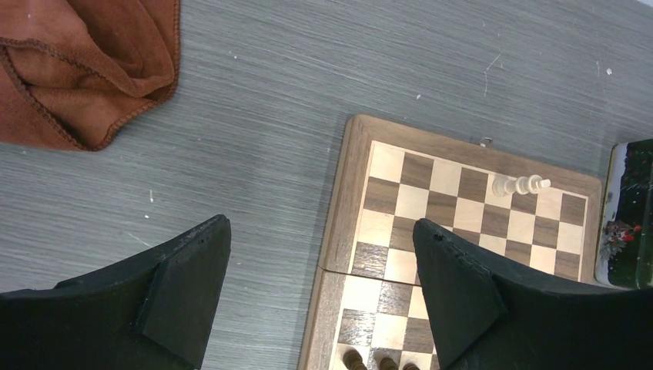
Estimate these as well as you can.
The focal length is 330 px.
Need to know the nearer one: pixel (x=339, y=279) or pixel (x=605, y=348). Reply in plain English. Pixel (x=605, y=348).
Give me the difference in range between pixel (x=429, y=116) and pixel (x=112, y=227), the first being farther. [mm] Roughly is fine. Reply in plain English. Approximately 71 mm.
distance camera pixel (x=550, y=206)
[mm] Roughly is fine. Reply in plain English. Roughly 342 mm from the viewpoint.
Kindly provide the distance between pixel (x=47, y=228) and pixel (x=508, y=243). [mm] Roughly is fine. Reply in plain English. The distance is about 410 mm.
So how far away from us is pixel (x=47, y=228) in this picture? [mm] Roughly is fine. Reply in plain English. It's roughly 264 mm from the lens.
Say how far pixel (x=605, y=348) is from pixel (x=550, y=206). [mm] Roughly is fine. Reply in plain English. Just about 348 mm.
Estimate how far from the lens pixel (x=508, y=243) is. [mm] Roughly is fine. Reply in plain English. Roughly 327 mm.
